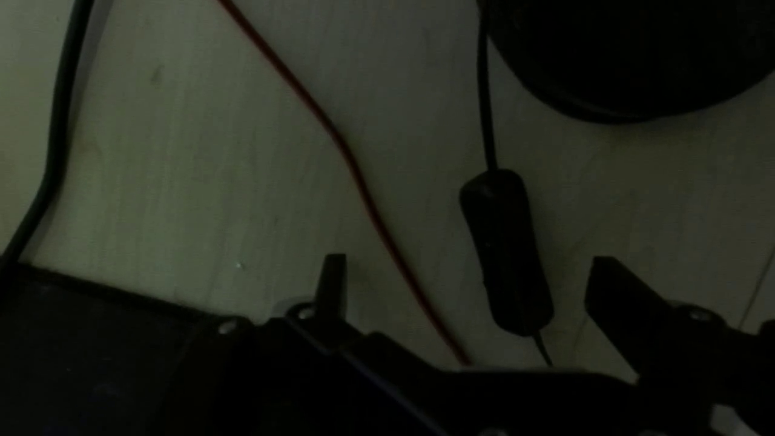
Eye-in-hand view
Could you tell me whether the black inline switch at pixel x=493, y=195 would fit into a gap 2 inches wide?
yes
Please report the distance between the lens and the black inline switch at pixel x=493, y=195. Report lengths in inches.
5.7 inches
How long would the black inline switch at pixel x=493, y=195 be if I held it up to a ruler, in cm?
6.1 centimeters
